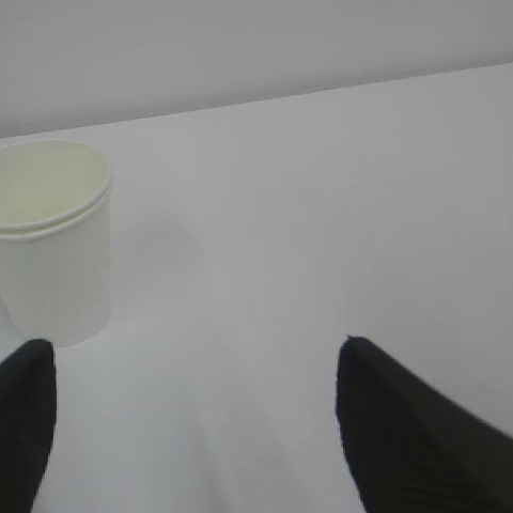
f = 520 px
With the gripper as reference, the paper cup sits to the left.
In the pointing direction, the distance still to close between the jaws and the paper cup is 16.1 cm.
